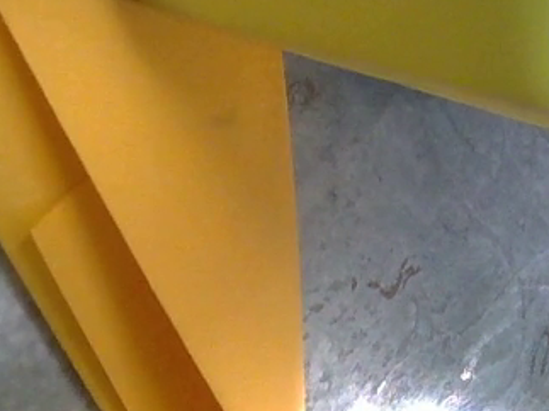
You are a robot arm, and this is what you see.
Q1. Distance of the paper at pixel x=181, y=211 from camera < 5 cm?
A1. No

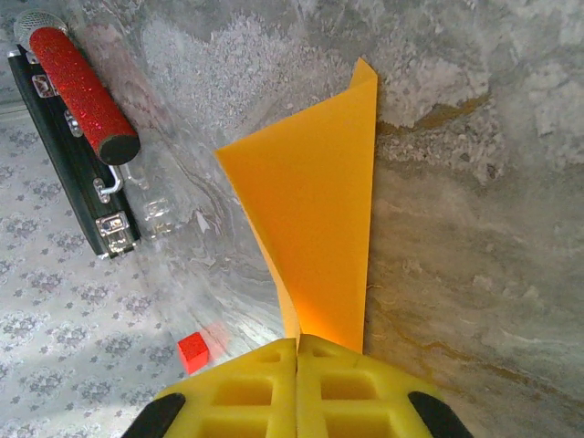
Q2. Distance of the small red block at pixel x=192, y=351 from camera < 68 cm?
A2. Yes

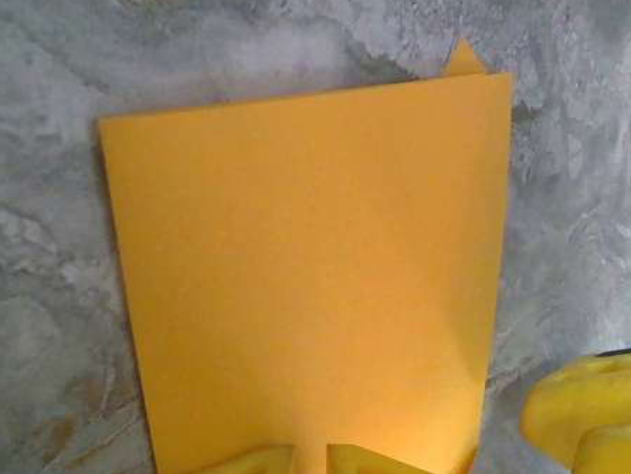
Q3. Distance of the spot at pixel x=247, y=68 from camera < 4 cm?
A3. No

